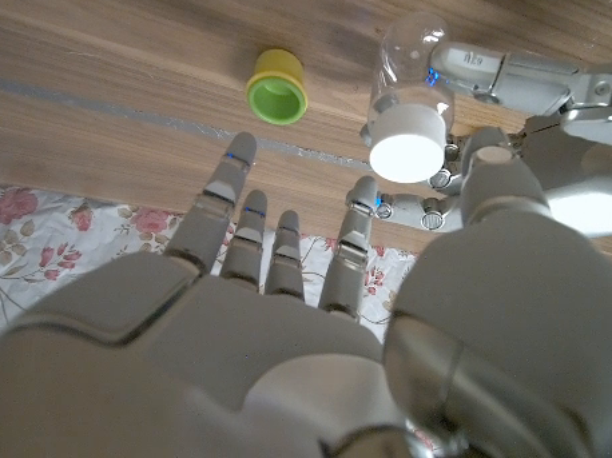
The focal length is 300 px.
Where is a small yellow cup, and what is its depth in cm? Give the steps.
Location: (275, 84)
Opposite edges: (246, 87), (302, 87)
Size in pixels = 302 − 246 = 56 px
Actual size ≈ 4.7 cm
Depth = focal length × actual size ÷ size in pixels = 300 × 4.7 ÷ 56 = 25.2 cm
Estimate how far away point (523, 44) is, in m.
0.245
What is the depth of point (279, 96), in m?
0.266
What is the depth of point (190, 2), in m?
0.225
